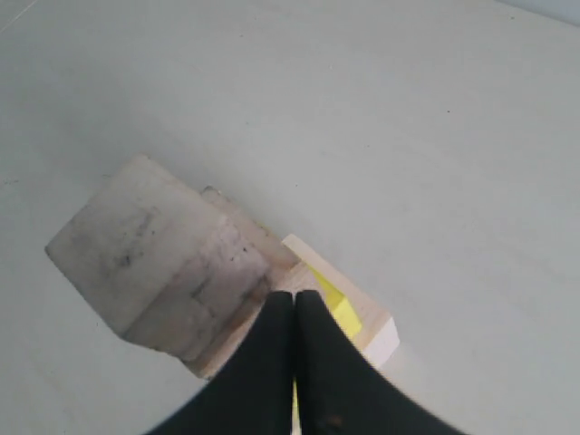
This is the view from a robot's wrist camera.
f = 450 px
Find the distance between the spot at pixel (485, 116) and the camera. A rough figure will do.
Answer:
350 millimeters.
I'd like to know which is nearer the camera: the spot at pixel (470, 79) or the spot at pixel (72, 71).
Answer:
The spot at pixel (470, 79).
How much further away from here is the spot at pixel (258, 27) than the spot at pixel (376, 316)? A rough figure will do.
Answer:
232 millimeters.
Next: depth of the spot at pixel (101, 327) minus depth of the spot at pixel (428, 394). A rough figure will do.
Answer:
87 millimeters.
Work out how far the spot at pixel (72, 71) is from the spot at pixel (485, 116). A rough figure will do.
Answer:
449 millimeters.
